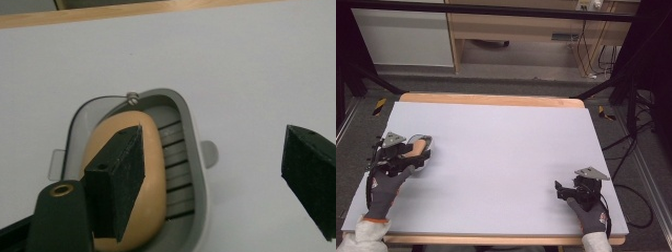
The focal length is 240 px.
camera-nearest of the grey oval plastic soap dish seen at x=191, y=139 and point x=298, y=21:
The grey oval plastic soap dish seen at x=191, y=139
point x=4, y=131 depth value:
22.3 centimeters
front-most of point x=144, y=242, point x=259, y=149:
Point x=144, y=242
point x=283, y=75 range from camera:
28.2 centimeters
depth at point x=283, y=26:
35.0 centimeters
